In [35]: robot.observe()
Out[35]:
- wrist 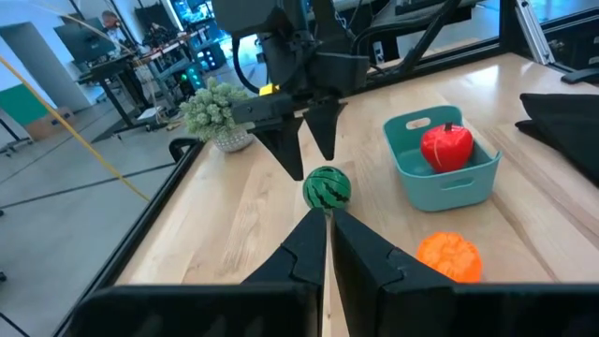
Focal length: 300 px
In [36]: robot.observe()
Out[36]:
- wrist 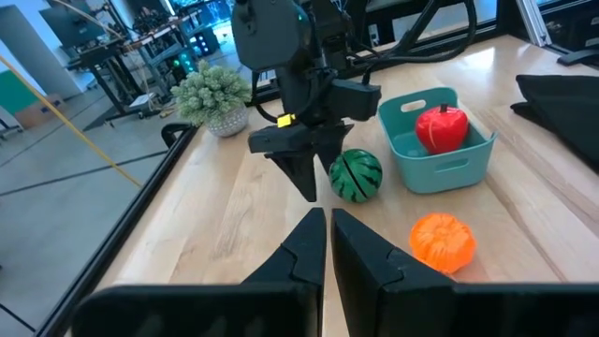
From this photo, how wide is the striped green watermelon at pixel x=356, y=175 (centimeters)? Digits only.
6.1
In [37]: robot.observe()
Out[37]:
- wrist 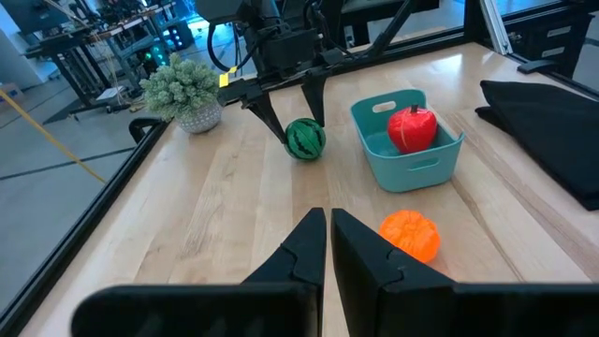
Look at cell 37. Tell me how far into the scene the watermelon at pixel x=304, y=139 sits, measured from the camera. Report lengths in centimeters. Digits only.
41.6
